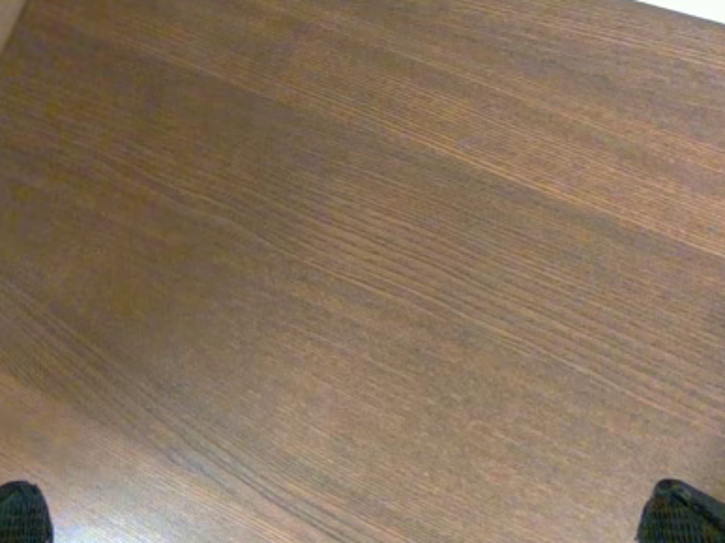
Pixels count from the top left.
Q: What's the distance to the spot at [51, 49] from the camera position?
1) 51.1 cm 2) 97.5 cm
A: 1)
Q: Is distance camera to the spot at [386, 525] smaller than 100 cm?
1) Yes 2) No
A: 1)
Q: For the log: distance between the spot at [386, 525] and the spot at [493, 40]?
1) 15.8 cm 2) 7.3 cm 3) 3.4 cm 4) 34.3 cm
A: 4)
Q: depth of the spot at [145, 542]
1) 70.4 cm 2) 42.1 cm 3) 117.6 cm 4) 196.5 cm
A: 2)
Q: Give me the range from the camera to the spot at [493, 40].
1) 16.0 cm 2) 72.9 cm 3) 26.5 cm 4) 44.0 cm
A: 4)
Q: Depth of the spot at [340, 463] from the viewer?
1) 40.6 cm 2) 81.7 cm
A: 1)
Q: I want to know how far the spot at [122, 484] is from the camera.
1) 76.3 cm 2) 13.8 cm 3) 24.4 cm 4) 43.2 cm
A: 4)
